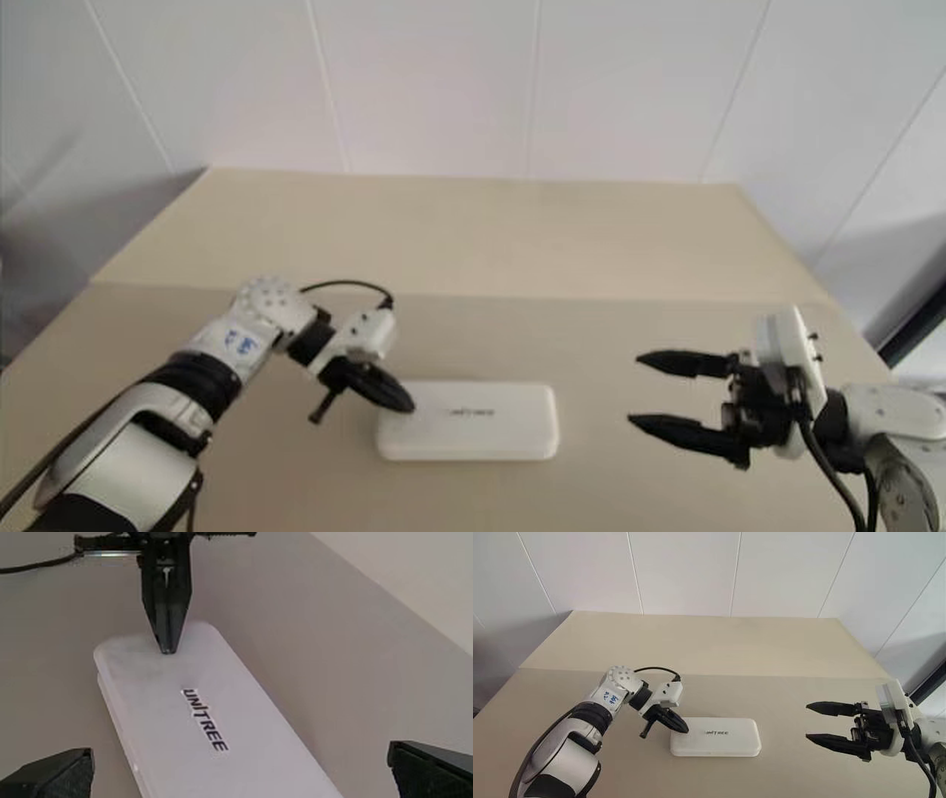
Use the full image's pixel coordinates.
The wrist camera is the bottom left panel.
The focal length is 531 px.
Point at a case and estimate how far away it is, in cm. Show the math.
Position in the image: (228, 770)
Edges: (140, 789), (291, 728)
Size in pixels = sqrt((291 - 140)^2 + (789 - 728)^2) = 163 px
Physical size ≈ 9.0 cm
Depth = focal length * physical size / size in pixels = 531 * 9.0 / 163 = 29.3 cm
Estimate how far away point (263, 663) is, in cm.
37.1
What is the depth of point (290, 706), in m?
0.34
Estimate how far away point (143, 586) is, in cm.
34.2
